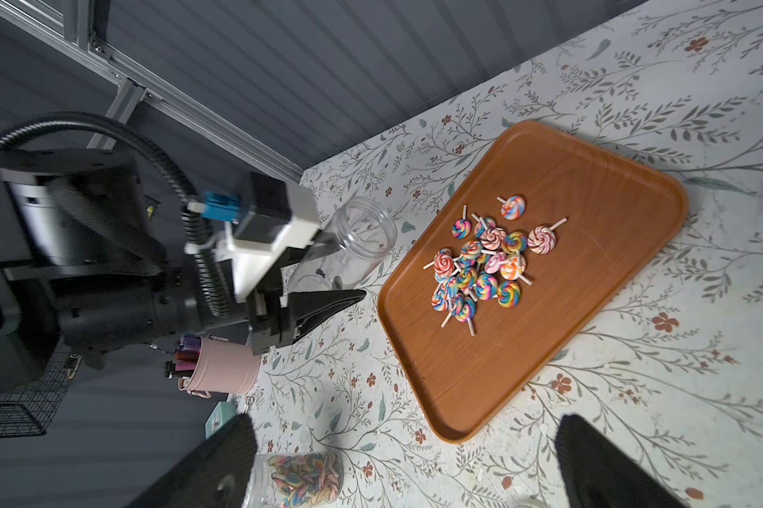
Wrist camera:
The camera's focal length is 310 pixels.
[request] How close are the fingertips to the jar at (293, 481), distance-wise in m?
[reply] 0.350 metres.
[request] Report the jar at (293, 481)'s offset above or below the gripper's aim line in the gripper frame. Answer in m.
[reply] Down by 0.287 metres.
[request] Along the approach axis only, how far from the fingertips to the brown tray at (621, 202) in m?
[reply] 0.210 metres.
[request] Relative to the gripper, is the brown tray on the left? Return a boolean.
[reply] False
